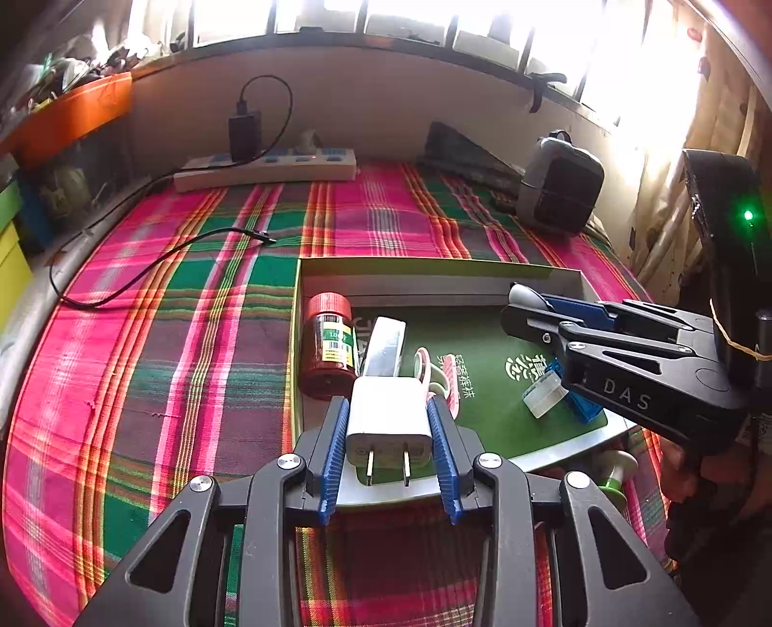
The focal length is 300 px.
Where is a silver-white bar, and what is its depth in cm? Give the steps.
Location: (386, 345)
Endpoints: (369, 345), (401, 352)
Apparent span = sqrt((401 - 369)^2 + (352 - 345)^2) = 33 px
Actual span: about 1.9 cm
Distance = focal length * actual span / apparent span = 300 * 1.9 / 33 = 17.3 cm
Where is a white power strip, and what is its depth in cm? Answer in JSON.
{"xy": [266, 169], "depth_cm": 32.0}
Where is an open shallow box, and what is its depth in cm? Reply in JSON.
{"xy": [434, 278], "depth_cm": 21.2}
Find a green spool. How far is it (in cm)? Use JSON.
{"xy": [615, 475], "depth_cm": 12.2}
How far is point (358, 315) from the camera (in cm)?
20.2
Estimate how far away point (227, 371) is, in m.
0.160
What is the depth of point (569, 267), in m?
0.310
